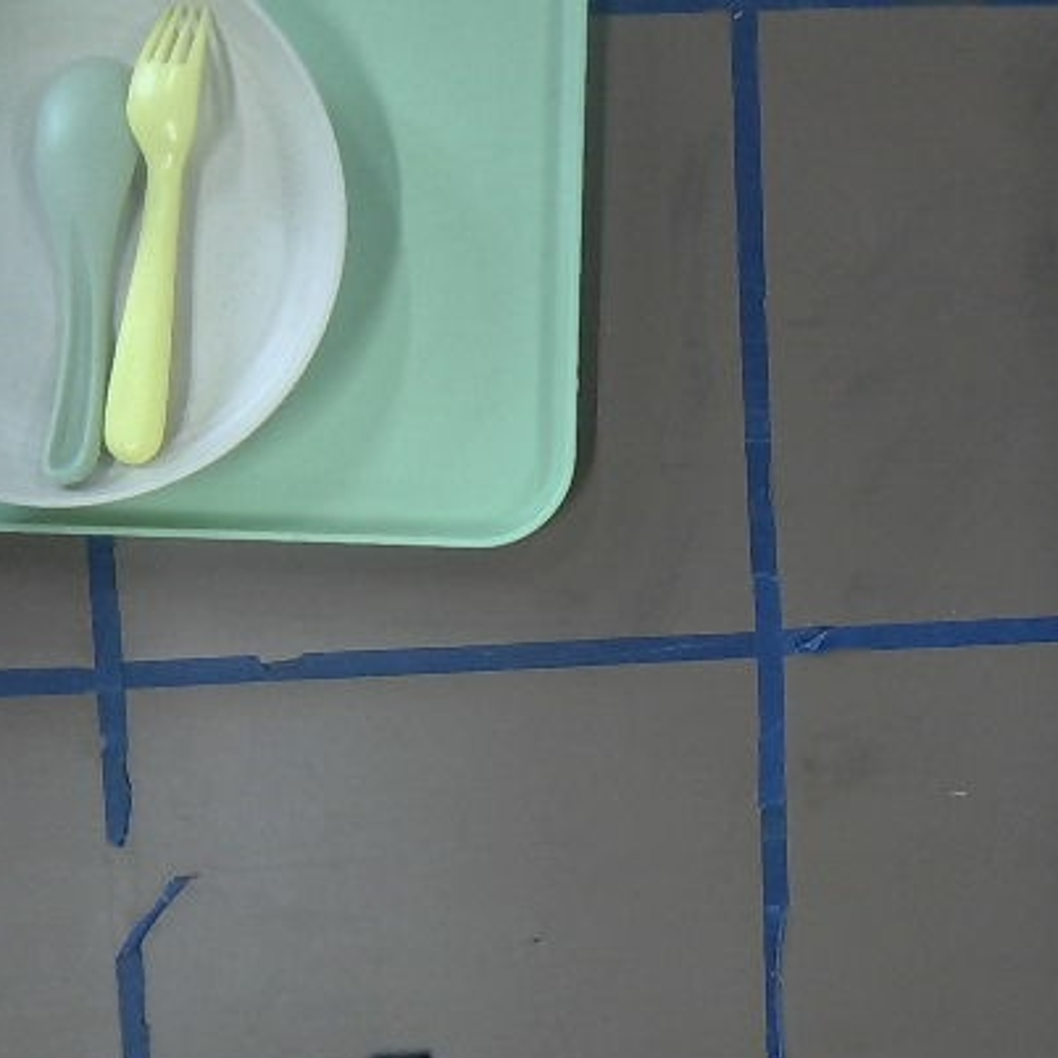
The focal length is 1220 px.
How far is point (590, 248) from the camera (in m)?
0.454
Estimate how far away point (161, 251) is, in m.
0.429
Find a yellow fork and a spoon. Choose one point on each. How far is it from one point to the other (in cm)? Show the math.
Yellow fork: pixel (167, 77), depth ≈ 42.0 cm
Spoon: pixel (85, 146), depth ≈ 43.2 cm
Offset in the image plane ≈ 3.9 cm
Depth offset = 43.2 − 42.0 = 1.2 cm
Straight-line distance = √(offset in the image plane² + depth offset²) = √(3.9² + 1.2²) = 4.1 cm
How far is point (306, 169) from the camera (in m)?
0.440
